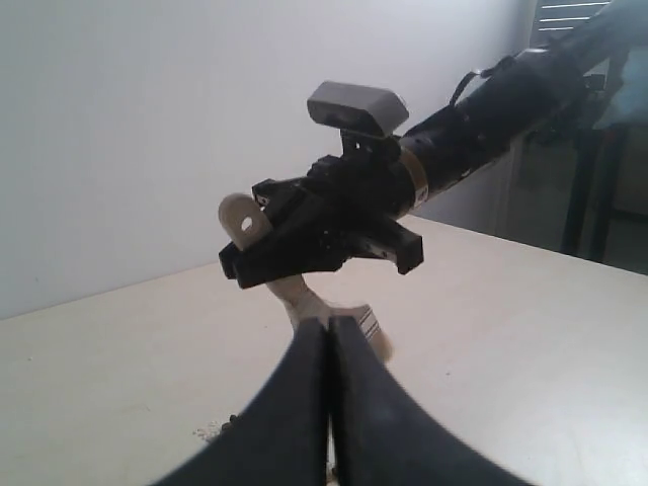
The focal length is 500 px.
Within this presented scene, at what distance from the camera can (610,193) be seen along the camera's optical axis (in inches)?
47.34

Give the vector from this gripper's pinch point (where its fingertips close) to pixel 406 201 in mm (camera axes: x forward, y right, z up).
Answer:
(237, 58, 45)

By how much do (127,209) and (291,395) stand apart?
675mm

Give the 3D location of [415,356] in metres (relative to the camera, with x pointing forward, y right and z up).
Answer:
(0.547, 0.102, -0.149)

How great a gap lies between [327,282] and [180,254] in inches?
9.17

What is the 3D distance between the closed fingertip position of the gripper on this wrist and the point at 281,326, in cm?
50.9

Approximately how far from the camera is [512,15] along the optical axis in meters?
1.171

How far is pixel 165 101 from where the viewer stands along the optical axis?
69.4cm

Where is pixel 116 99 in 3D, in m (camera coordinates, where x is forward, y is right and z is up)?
(0.652, -0.267, 0.157)

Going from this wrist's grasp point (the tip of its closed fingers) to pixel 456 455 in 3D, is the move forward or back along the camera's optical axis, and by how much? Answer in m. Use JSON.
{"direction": "back", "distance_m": 0.055}

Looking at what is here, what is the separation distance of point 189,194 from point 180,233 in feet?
0.201

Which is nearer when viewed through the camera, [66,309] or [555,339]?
[555,339]

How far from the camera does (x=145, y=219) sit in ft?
2.366

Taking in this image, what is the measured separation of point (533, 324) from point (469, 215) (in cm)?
70.1

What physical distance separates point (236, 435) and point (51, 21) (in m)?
0.649

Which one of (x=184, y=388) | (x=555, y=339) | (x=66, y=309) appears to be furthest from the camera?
(x=66, y=309)

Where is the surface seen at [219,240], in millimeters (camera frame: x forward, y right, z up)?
(814, -169, -33)

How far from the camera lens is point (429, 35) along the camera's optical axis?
3.305ft

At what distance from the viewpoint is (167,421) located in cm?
45.0

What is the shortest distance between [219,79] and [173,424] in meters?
0.486

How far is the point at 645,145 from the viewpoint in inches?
46.15

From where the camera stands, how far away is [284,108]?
0.825 m

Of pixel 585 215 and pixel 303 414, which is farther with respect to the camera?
pixel 585 215

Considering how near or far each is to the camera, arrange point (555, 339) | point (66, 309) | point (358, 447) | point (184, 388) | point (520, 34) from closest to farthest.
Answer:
point (358, 447), point (184, 388), point (555, 339), point (66, 309), point (520, 34)

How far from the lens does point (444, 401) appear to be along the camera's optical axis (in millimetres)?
473

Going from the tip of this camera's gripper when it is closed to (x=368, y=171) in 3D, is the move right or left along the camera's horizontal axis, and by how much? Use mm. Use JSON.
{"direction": "right", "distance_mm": 29}

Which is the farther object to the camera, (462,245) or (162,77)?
(462,245)
